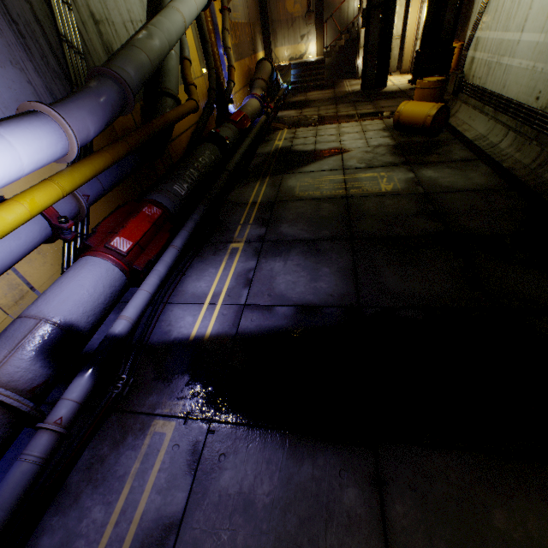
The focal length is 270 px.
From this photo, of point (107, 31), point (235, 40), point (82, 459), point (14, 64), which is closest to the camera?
point (82, 459)

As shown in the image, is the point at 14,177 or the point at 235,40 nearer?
the point at 14,177

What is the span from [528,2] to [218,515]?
9.94 m

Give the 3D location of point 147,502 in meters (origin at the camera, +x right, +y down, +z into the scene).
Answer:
(-1.03, 1.86, 2.23)

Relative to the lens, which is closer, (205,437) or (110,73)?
(205,437)

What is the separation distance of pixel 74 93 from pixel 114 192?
7.15 feet

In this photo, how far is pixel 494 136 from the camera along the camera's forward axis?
6.62 metres

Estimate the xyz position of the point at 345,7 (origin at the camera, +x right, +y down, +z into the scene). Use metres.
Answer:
(4.31, -16.08, 16.52)

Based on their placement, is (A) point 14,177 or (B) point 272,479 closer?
(B) point 272,479

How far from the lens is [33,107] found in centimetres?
292

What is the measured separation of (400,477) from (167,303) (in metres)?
3.34

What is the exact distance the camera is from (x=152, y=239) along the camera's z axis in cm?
448

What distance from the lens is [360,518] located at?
6.55 feet

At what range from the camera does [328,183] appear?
6.27 m

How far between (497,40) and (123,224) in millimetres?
9437

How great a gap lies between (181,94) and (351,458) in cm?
934

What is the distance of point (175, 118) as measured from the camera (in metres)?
5.53

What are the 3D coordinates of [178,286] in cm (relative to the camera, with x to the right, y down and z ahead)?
(-147, 19, 422)

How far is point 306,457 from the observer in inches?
91.4

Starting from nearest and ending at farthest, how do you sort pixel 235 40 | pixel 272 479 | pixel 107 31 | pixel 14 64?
pixel 272 479 < pixel 14 64 < pixel 107 31 < pixel 235 40

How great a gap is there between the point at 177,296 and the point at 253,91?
12.1 metres

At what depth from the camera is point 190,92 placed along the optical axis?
6.65 metres

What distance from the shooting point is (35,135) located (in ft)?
9.05
